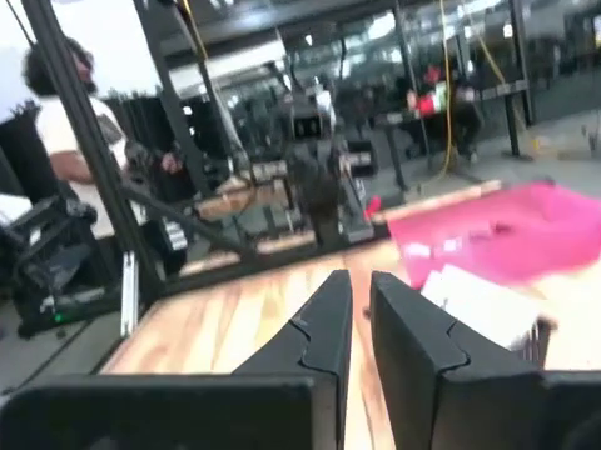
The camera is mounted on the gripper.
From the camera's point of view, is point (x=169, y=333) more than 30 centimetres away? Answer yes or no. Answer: Yes.
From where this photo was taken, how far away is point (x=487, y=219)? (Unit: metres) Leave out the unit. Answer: 0.65
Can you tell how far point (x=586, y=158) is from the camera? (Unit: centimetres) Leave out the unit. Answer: 361
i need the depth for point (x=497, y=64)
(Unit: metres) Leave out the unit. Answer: 4.11
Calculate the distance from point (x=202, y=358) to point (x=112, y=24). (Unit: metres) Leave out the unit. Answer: 4.03
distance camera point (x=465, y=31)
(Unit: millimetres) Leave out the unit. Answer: 4060
